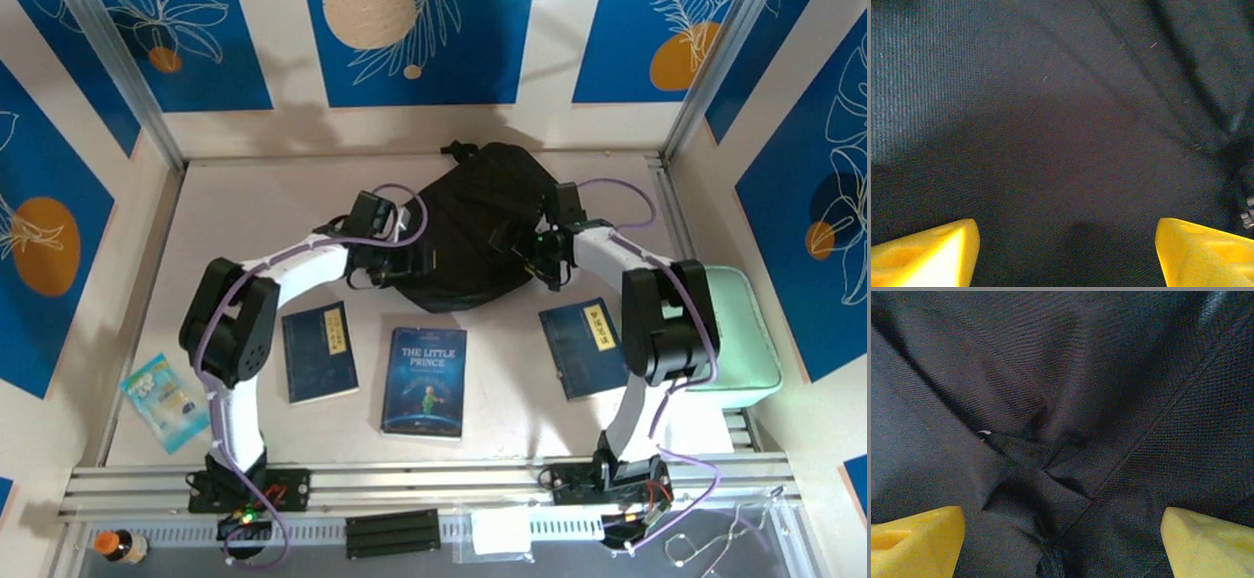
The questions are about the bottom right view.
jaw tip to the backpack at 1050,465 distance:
0.02 m
